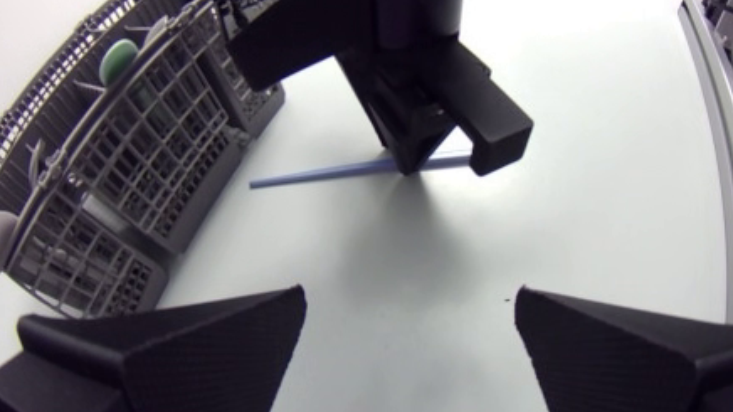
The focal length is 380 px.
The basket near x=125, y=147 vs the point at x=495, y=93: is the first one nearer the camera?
no
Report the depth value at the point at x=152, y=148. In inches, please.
7.2 inches
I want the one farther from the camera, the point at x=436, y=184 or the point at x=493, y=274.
the point at x=436, y=184
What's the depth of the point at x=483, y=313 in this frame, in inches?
7.4 inches
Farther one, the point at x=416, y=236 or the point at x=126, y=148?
the point at x=416, y=236
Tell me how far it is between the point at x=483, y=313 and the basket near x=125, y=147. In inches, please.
8.1 inches
